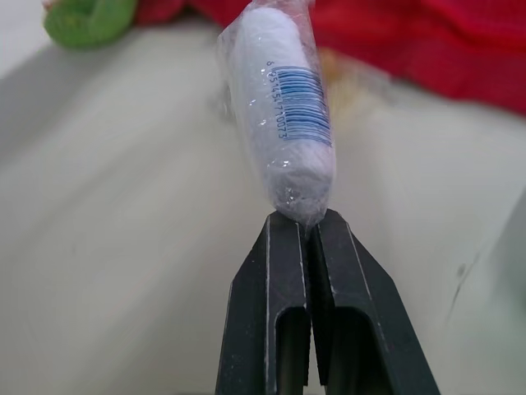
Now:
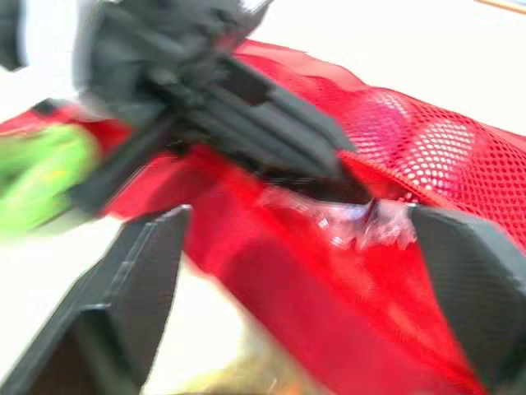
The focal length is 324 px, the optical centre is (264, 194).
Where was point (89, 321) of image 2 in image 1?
on the gripper
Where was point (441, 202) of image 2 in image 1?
out of view
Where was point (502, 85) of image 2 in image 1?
out of view
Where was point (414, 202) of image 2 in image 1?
out of view
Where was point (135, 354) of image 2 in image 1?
on the gripper
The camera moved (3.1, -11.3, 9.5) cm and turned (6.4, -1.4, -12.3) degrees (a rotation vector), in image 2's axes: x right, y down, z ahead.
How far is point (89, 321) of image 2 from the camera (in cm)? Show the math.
Same point in image 1: it moves with the camera, so can't triangulate
Depth ≈ 5.7 cm
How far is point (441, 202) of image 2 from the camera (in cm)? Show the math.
Same point in image 1: out of view, so can't triangulate
Depth ≈ 10.7 cm
